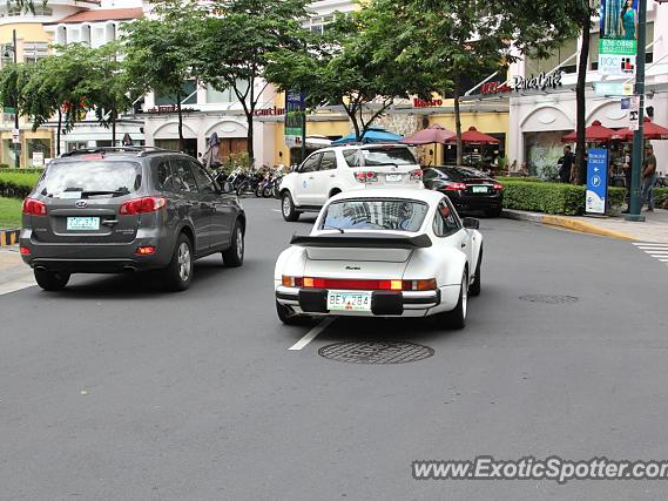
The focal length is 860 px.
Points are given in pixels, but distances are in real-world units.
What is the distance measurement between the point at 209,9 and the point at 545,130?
1595cm

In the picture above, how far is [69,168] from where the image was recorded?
421 inches

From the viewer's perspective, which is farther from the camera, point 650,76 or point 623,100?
point 650,76

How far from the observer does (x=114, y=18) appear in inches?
2375

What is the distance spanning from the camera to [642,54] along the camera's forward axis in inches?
781

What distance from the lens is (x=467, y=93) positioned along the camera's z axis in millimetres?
38880

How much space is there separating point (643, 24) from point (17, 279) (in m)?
14.8

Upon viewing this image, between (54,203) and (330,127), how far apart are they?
117 ft

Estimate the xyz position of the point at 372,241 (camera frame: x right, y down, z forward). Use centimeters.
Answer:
(35, -9, 788)

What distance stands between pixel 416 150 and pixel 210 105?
47.0 feet

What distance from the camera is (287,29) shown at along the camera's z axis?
35.2 metres

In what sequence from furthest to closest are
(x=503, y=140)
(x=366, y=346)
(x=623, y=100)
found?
1. (x=503, y=140)
2. (x=623, y=100)
3. (x=366, y=346)

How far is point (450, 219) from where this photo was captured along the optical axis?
371 inches

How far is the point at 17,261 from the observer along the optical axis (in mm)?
13921

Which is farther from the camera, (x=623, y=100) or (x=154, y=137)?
(x=154, y=137)

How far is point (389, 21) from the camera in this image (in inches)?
1153

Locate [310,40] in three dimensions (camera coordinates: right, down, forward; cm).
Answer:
(-96, -859, 3527)

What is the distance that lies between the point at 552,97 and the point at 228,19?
1344 cm

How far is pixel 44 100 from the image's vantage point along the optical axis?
148 ft

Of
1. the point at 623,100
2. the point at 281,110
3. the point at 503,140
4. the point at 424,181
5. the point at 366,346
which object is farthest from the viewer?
the point at 281,110

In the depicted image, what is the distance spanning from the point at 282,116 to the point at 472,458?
4157 cm

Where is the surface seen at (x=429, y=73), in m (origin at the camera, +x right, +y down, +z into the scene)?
(3.15, -5.88, 28.66)

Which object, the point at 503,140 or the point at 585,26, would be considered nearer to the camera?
the point at 585,26
